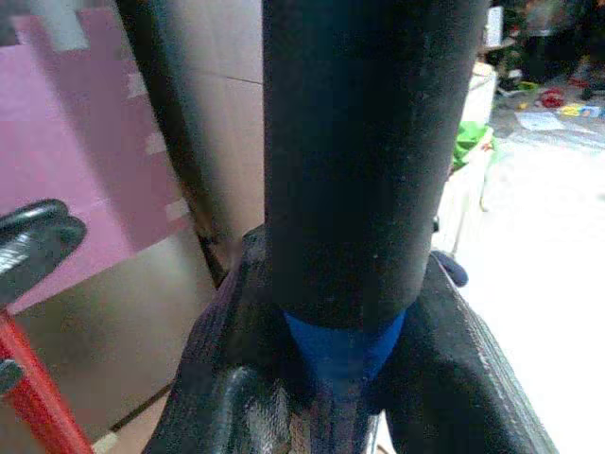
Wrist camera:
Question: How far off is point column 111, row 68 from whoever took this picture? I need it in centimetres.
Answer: 62.6 cm

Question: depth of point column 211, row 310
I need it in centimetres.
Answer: 6.7 cm

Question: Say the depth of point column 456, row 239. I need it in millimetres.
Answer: 1117 mm

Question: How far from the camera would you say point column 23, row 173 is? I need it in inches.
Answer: 22.8 in

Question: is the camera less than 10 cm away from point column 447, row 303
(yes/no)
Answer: yes

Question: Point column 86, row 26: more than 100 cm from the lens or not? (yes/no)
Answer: no

